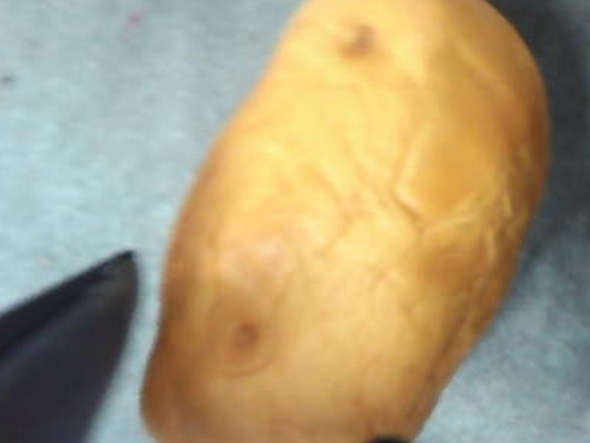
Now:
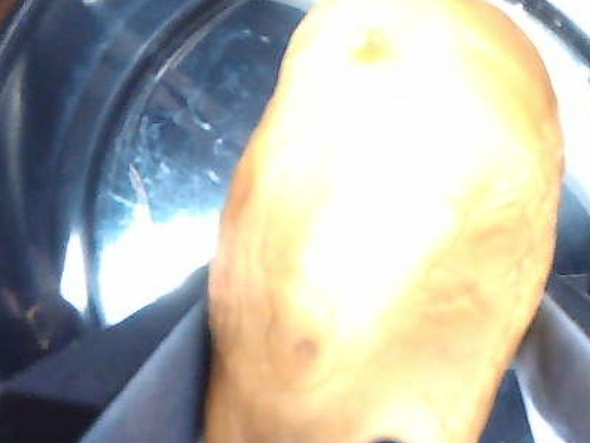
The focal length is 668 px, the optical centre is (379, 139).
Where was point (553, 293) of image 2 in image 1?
on the gripper
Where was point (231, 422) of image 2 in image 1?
moved
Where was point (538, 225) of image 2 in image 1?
moved
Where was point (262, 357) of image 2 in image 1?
moved
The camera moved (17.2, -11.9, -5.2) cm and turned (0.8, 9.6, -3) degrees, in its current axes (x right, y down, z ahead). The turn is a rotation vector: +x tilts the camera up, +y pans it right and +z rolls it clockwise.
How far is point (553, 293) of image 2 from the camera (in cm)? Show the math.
Same point in image 1: it moves with the camera, so can't triangulate
Depth by eye ≈ 11.2 cm
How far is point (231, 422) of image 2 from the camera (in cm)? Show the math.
Same point in image 1: it moved, so can't triangulate
Depth by eye ≈ 9.3 cm
